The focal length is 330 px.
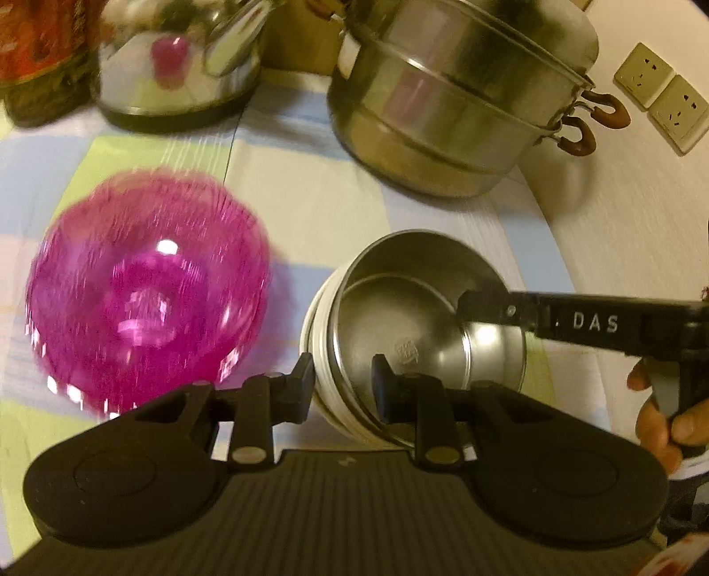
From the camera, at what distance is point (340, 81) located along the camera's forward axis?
31.2 centimetres

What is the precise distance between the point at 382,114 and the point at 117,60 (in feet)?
0.94

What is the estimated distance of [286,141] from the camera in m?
0.35

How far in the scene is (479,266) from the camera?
0.17m

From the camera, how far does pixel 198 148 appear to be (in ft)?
1.02

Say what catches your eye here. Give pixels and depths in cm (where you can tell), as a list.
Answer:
- large stacked steel steamer pot (451, 92): 24.1 cm
- pink glass bowl (146, 288)
- steel kettle (177, 58): 23.7 cm
- steel bowl (425, 328): 19.6 cm

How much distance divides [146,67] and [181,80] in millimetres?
43

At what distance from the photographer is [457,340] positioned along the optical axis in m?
0.19

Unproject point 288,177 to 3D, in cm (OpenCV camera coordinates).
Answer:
(-6.0, -10.6, 32.4)

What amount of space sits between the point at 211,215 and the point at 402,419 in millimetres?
204

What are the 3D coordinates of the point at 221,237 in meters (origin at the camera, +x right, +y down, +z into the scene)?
(-0.091, -0.032, 0.228)

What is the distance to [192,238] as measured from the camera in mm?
237

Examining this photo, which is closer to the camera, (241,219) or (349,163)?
(241,219)

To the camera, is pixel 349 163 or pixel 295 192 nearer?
pixel 295 192

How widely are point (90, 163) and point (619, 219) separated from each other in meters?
0.65

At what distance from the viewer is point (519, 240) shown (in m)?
0.40

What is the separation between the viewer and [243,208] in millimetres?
226

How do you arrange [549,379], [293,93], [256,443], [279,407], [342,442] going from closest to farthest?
[256,443] < [279,407] < [342,442] < [549,379] < [293,93]
